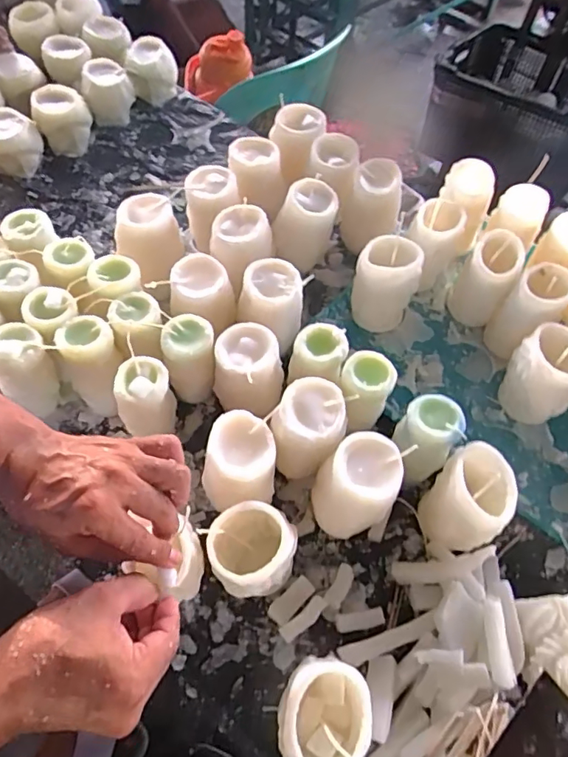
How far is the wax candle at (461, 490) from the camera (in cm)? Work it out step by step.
Endpoints: (470, 442), (469, 552)
True size: about 10.3 cm
Apparent size = sqrt((470 - 469)^2 + (552 - 442)^2) = 110 px
Focal length: about 510 px
Depth = focal length * true size / apparent size = 510 * 10.3 / 110 = 47.8 cm
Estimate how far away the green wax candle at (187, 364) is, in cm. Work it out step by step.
Endpoints: (187, 313), (187, 402)
True size: about 9.5 cm
Apparent size = 402 - 313 = 89 px
Depth = focal length * true size / apparent size = 510 * 9.5 / 89 = 54.4 cm
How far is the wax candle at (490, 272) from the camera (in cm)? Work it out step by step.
Endpoints: (513, 233), (457, 322)
True size: about 12.6 cm
Apparent size = sqrt((513 - 457)^2 + (322 - 233)^2) = 105 px
Depth = focal length * true size / apparent size = 510 * 12.6 / 105 = 61.2 cm
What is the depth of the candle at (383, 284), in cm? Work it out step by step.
Endpoints: (395, 234), (376, 333)
True size: about 11.9 cm
Apparent size = sqrt((395 - 376)^2 + (333 - 234)^2) = 101 px
Depth = focal length * true size / apparent size = 510 * 11.9 / 101 = 60.1 cm
